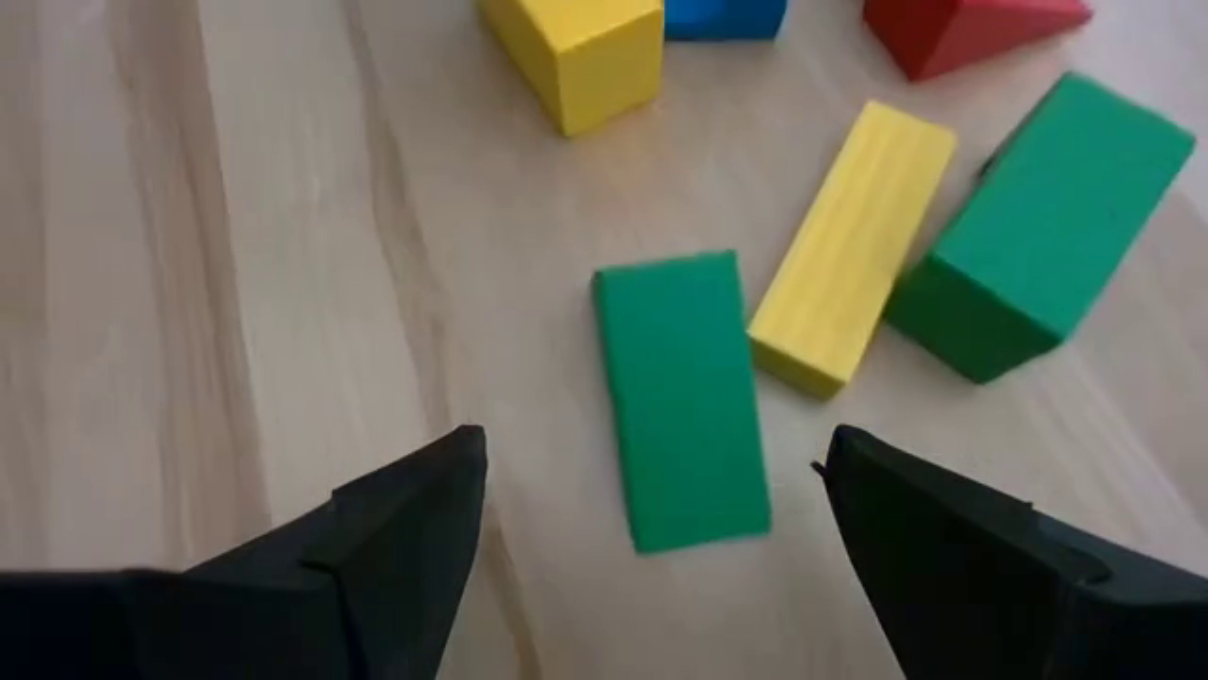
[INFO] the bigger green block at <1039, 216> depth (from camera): 12.2 centimeters
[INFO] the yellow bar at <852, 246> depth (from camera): 13.9 centimeters
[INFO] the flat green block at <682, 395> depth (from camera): 12.7 centimeters
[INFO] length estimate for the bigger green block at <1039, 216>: 6.7 centimeters
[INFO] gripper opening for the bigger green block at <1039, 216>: 3.0 centimeters
